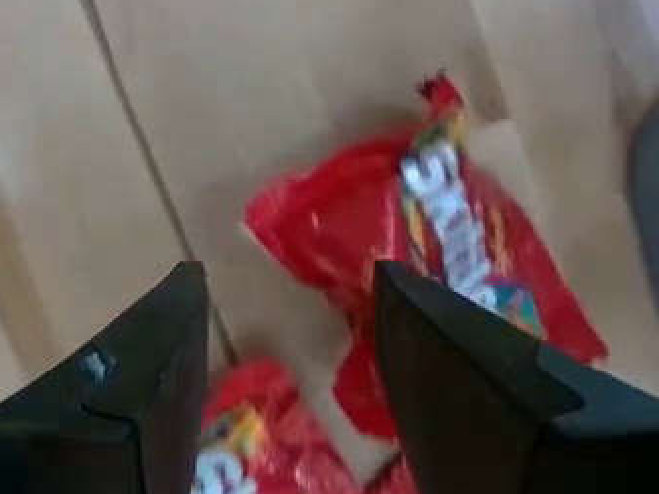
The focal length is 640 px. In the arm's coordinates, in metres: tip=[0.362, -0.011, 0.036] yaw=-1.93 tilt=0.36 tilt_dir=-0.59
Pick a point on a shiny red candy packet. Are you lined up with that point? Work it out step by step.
Shiny red candy packet: at (395, 200)
Where the gripper would land: (283, 272)
Gap right in the picture ≈ 0.023 m
Gap up in the picture ≈ 0.015 m
Picture right, in the arm's axes = (cos(yaw), sin(yaw)) = (cos(-1.93), sin(-1.93)) = (-0.352, -0.936)
Picture up, in the arm's axes = (-sin(yaw), cos(yaw)) = (0.936, -0.352)
Move = gap right × picture right + gap up × picture up = 0.023 × (-0.352, -0.936) + 0.015 × (0.936, -0.352) = (0.006, -0.027) m
New position = tip + move = (0.362, -0.011) + (0.006, -0.027) = (0.368, -0.038) m
Length of the move = √(0.006² + (-0.027)²) = 0.028 m
Lined up (within 0.02 m)? 0.028 ≥ 0.02, so no
